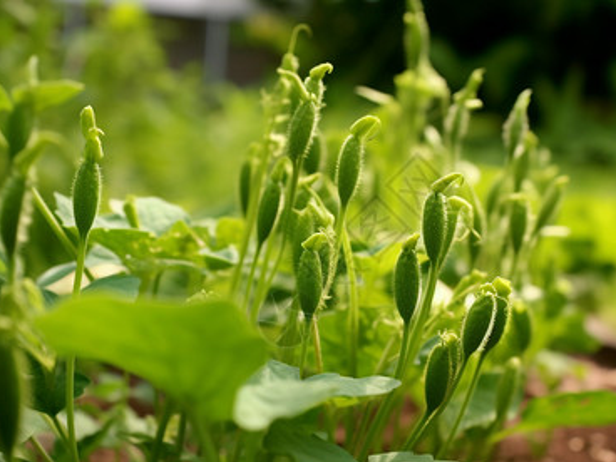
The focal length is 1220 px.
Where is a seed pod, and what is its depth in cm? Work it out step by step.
Location: (87, 176)
Edge pixels: (84, 240), (91, 107)
Apparent size = sqrt((91 - 84)^2 + (240 - 107)^2) = 133 px
Actual size ≈ 5.7 cm
Distance from the camera = focal length * actual size / apparent size = 1220 * 5.7 / 133 = 52.3 cm
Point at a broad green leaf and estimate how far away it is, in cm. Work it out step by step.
Location: (164, 345)
Edge pixels: (37, 318), (258, 367)
Apparent size = sqrt((258 - 37)^2 + (367 - 318)^2) = 226 px
Actual size ≈ 8.2 cm
Distance from the camera = focal length * actual size / apparent size = 1220 * 8.2 / 226 = 44.3 cm
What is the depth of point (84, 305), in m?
0.42
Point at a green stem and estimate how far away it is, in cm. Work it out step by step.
Location: (404, 362)
Edge pixels: (364, 459), (437, 266)
Apparent size = sqrt((437 - 364)^2 + (459 - 266)^2) = 206 px
Actual size ≈ 9.7 cm
Distance from the camera = focal length * actual size / apparent size = 1220 * 9.7 / 206 = 57.4 cm
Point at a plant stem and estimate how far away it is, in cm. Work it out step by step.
Location: (352, 302)
Edge pixels: (345, 226), (357, 375)
Apparent size = sqrt((357 - 345)^2 + (375 - 226)^2) = 149 px
Actual size ≈ 7.5 cm
Distance from the camera = focal length * actual size / apparent size = 1220 * 7.5 / 149 = 61.4 cm
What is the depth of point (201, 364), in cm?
44.8
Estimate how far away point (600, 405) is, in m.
0.70
